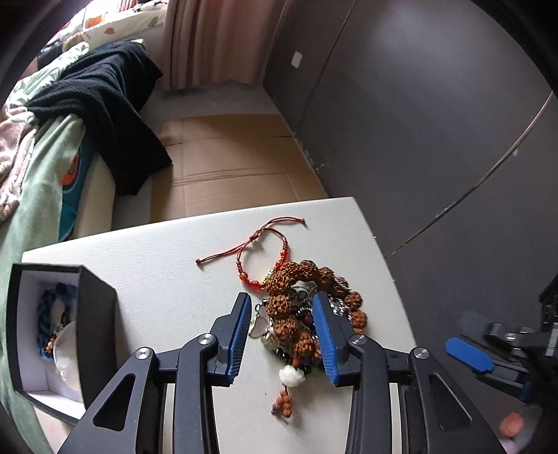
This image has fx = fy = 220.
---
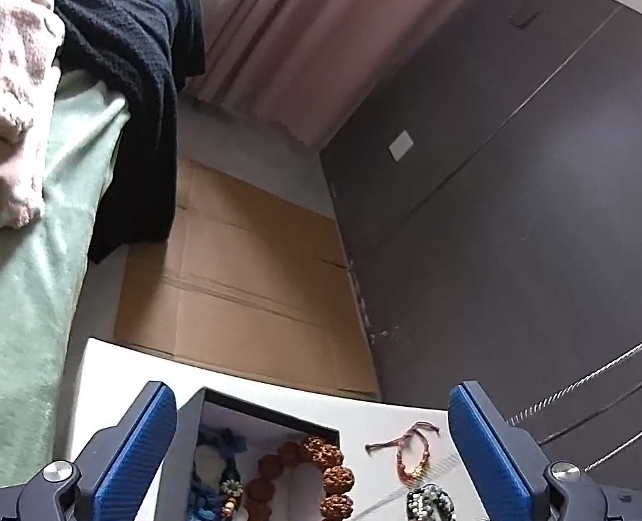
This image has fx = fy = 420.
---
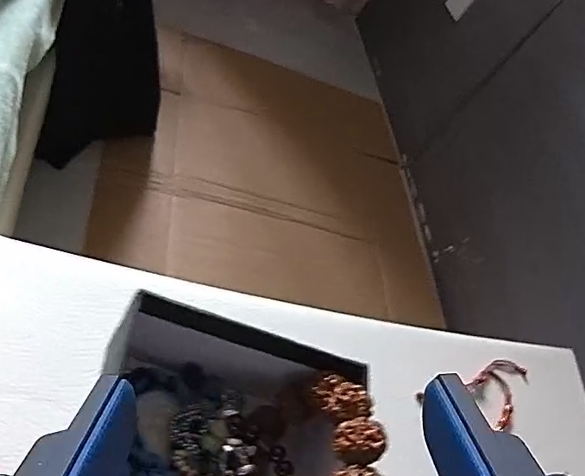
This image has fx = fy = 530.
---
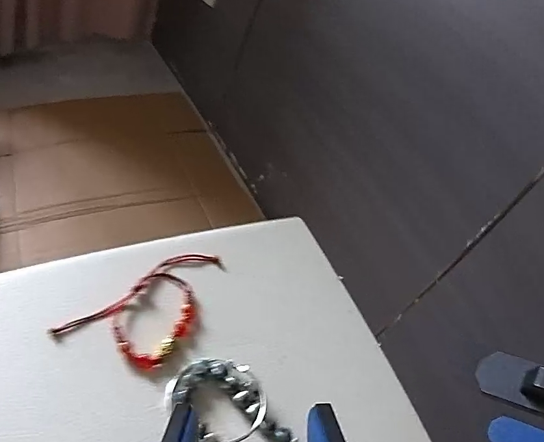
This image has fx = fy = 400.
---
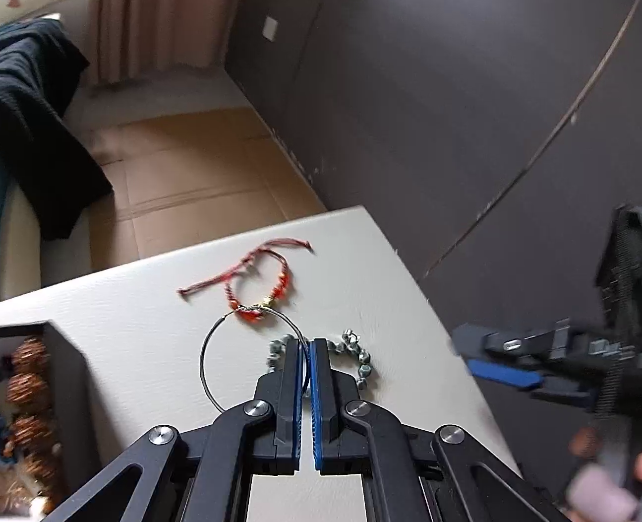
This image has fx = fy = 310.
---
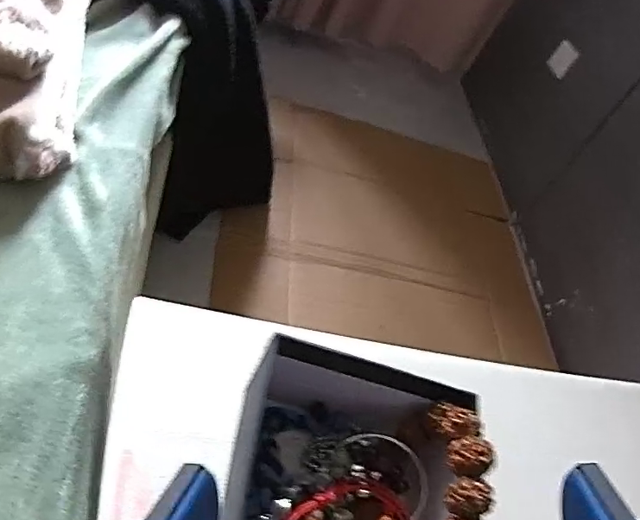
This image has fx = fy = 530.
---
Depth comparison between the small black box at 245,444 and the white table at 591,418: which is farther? the white table
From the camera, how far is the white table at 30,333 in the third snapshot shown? ~21.3 centimeters
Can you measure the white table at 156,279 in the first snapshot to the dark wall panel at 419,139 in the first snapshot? ~61.6 centimeters
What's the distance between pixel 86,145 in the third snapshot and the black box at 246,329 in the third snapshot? ~73.8 centimeters
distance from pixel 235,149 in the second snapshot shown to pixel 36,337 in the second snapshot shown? ~126.1 centimeters
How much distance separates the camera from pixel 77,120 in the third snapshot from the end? ~100.9 centimeters
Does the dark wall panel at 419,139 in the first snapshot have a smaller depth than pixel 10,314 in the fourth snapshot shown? nope
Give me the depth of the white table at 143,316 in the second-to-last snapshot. ~18.1 centimeters
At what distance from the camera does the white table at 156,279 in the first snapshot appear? ~16.1 centimeters
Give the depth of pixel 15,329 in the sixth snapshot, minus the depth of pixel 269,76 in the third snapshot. -98.3 centimeters
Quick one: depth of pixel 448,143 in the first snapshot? ~35.2 centimeters
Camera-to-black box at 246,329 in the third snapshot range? ~21.0 centimeters
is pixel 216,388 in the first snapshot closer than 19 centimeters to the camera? yep
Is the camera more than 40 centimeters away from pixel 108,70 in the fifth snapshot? yep
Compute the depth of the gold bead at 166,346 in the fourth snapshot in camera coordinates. ~20.1 centimeters
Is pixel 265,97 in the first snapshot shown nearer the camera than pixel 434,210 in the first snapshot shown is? nope
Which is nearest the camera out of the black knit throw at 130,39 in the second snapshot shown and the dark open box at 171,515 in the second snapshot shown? the dark open box
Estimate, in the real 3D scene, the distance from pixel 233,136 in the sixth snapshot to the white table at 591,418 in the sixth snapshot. ~61.9 centimeters
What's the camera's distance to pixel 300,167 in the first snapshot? ~91.1 centimeters
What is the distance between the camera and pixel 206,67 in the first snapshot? ~93.5 centimeters
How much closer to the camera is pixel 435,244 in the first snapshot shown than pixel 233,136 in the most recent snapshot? 31.7 centimeters
